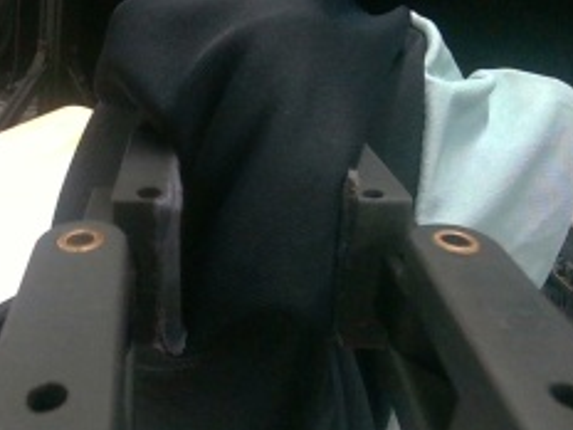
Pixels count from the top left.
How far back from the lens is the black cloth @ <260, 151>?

Approx. 3.9 inches

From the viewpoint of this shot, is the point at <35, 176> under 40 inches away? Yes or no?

Yes

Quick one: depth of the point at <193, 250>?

Approx. 4.0 inches

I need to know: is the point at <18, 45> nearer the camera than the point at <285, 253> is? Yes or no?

No

